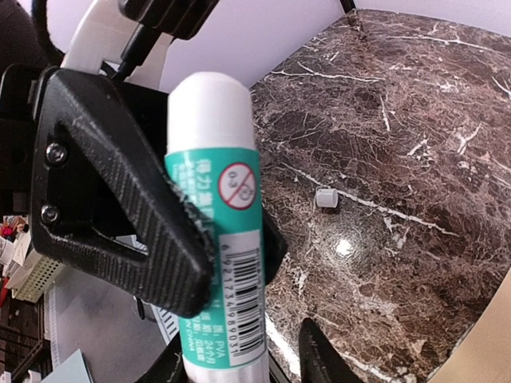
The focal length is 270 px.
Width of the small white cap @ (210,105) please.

My estimate is 20 mm.

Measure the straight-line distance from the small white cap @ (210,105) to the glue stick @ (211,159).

They're about 13 mm apart.

